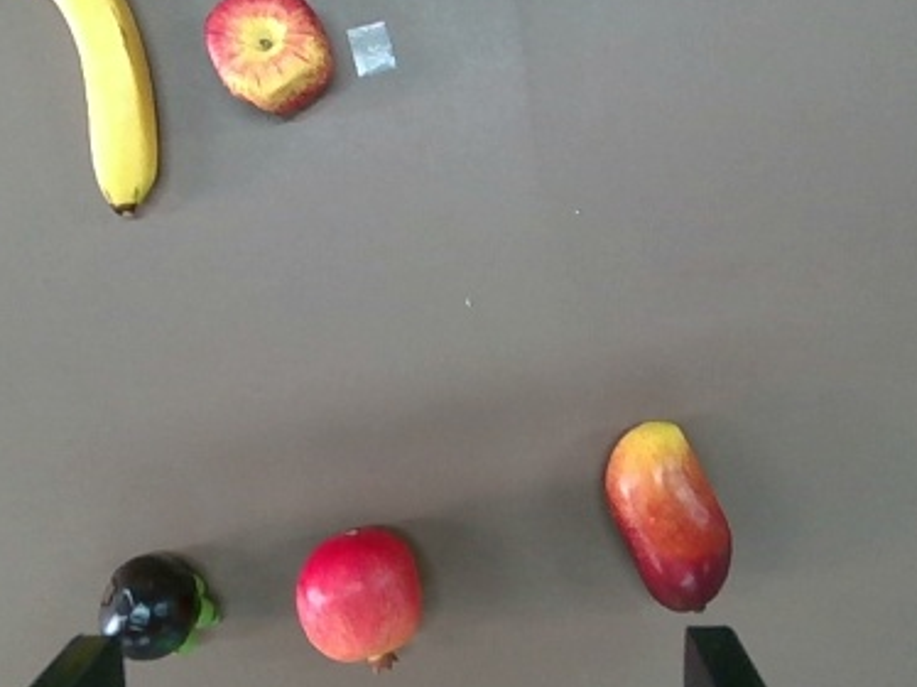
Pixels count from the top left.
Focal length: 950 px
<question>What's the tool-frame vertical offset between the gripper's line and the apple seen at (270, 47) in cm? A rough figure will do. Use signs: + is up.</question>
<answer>17</answer>
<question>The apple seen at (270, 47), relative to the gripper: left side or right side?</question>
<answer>left</answer>
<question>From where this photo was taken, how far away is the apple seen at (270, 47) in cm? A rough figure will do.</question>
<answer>53</answer>
